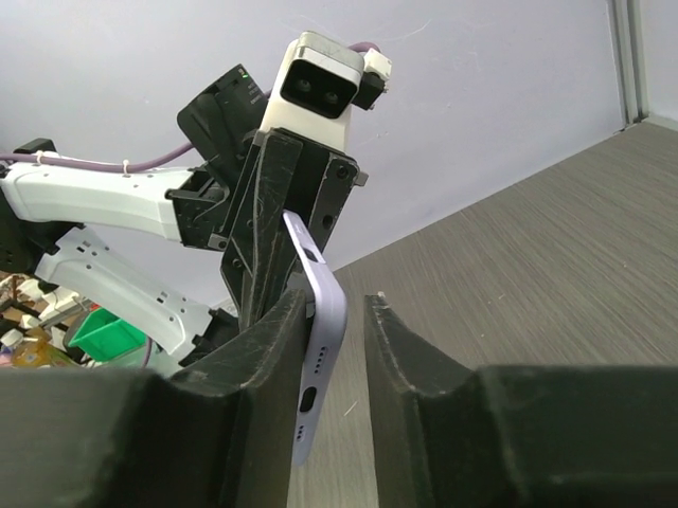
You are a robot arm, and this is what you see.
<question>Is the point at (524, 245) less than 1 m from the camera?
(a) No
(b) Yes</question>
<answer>b</answer>
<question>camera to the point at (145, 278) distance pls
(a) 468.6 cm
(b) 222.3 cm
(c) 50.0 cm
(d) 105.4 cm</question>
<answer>c</answer>
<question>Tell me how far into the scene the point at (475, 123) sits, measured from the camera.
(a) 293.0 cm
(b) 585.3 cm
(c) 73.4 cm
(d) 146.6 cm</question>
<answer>c</answer>
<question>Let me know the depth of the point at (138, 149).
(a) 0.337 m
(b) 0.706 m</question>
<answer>b</answer>
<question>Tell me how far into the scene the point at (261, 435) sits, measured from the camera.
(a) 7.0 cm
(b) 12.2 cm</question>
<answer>a</answer>
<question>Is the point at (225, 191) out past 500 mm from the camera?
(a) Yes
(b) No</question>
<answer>b</answer>
